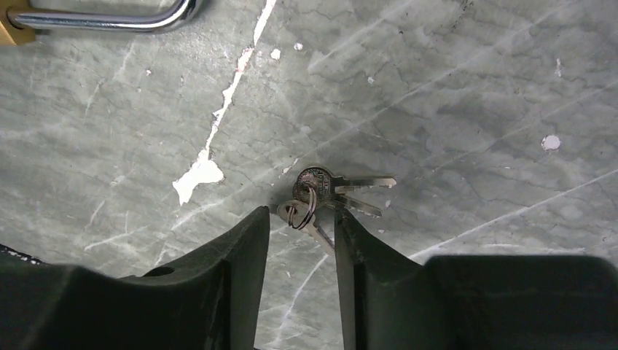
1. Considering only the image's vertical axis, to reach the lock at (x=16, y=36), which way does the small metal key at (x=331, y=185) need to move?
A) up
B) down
A)
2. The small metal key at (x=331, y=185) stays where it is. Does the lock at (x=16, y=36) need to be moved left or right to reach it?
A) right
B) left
A)
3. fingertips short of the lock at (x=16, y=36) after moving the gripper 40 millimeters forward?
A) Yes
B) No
B)
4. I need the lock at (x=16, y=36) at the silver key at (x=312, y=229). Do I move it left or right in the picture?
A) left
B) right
B)
